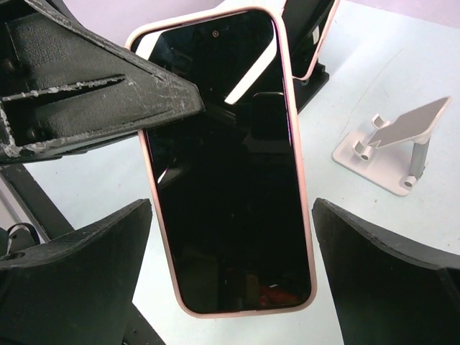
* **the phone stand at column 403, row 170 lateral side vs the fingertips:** Right.
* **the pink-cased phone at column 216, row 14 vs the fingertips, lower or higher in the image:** Higher.
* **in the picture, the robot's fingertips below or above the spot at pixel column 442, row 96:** Below.
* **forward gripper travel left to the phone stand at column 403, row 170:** 162 millimetres.
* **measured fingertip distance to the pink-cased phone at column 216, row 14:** 91 millimetres.
